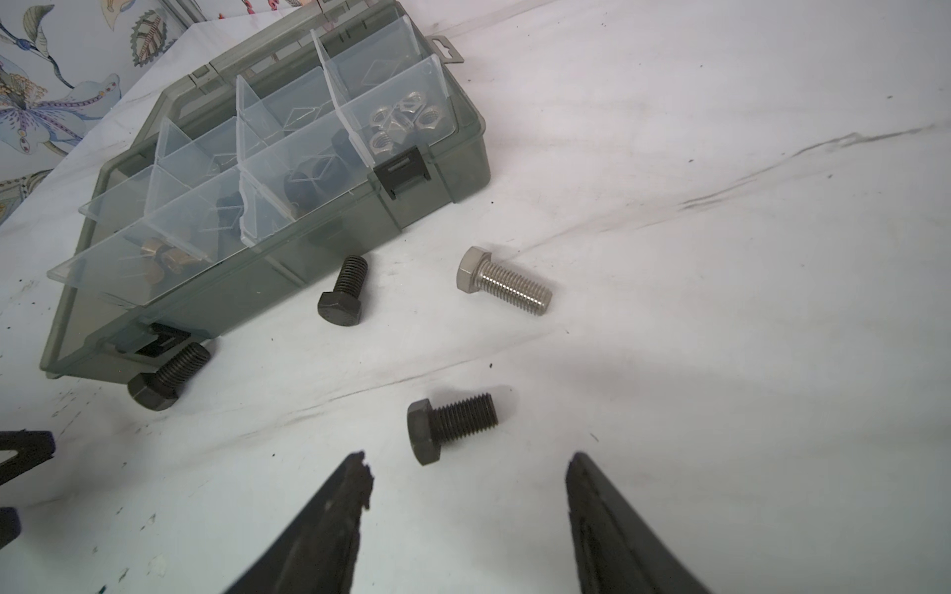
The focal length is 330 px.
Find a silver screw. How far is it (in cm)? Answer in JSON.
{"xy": [480, 275], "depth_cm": 18.1}
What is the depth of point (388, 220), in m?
0.21
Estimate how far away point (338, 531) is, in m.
0.07
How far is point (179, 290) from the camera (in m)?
0.19
